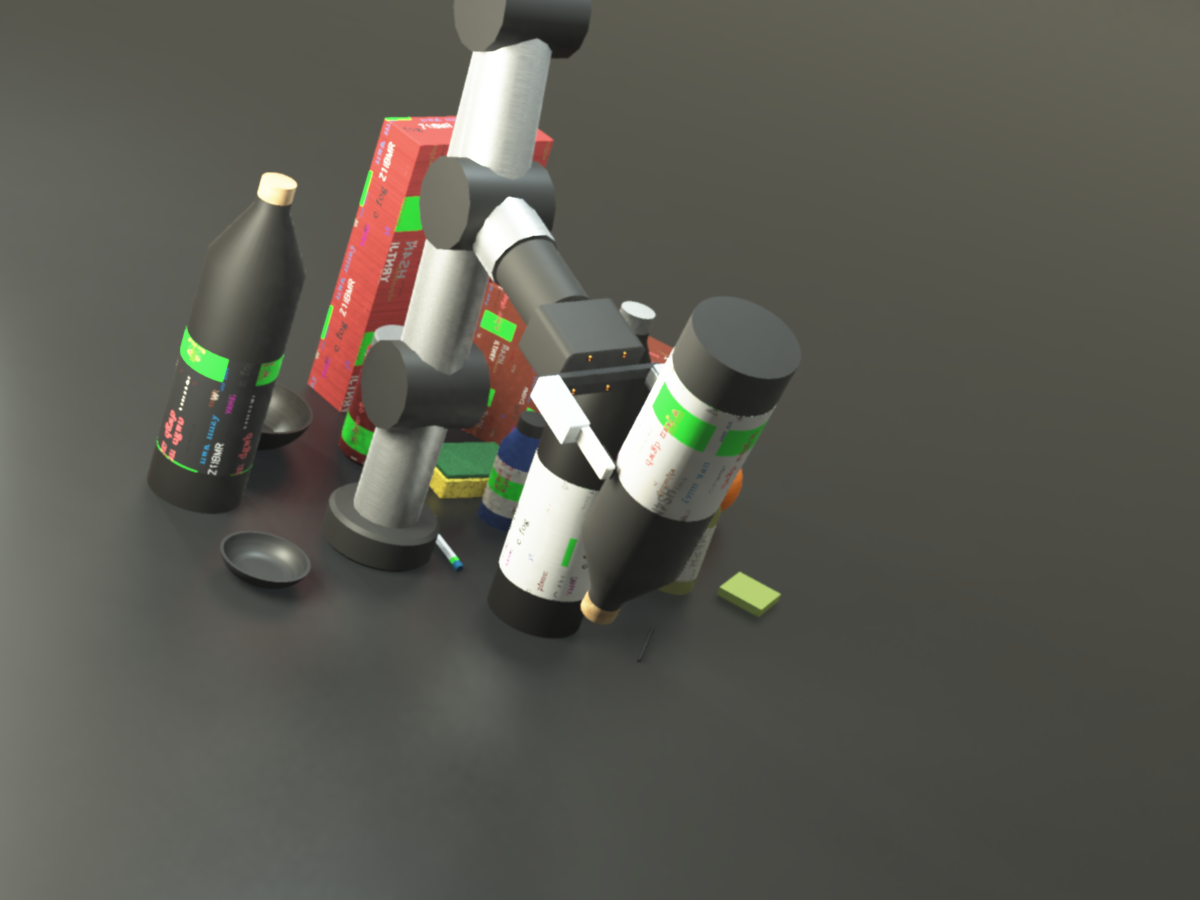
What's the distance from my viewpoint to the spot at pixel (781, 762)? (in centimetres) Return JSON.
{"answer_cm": 237}
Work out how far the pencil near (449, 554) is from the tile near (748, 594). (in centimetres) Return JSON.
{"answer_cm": 30}
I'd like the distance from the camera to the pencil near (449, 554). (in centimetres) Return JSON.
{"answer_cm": 249}
